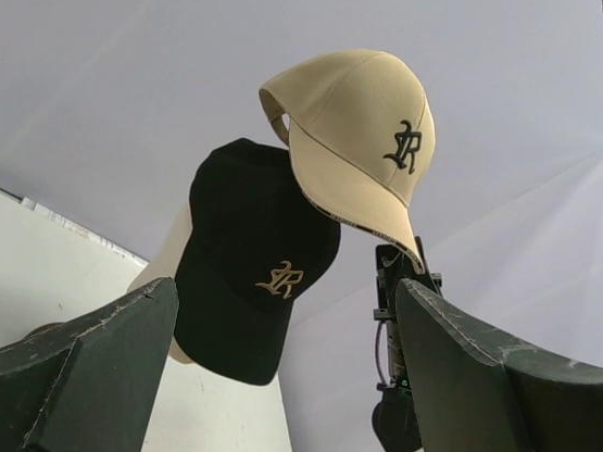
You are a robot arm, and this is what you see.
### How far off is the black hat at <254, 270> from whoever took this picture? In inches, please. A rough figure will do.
17 in

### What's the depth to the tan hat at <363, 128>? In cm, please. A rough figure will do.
38 cm

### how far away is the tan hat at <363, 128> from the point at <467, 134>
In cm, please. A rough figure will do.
56 cm

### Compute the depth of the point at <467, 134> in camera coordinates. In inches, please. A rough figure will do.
34 in

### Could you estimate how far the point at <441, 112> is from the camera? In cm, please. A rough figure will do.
81 cm

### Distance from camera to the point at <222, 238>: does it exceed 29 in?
no

